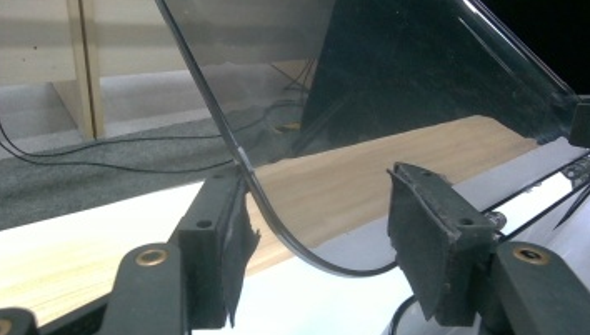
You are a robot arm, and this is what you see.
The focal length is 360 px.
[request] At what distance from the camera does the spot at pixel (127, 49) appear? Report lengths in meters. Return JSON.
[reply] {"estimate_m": 1.173}
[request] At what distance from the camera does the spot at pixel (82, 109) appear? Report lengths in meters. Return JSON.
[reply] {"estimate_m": 1.198}
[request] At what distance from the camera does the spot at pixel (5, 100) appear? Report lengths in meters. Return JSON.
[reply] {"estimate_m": 1.313}
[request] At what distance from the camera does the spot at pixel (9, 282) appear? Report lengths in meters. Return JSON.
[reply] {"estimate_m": 0.181}
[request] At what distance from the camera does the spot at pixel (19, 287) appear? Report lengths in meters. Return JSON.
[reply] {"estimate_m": 0.180}
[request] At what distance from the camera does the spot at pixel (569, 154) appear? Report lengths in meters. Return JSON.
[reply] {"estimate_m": 0.189}
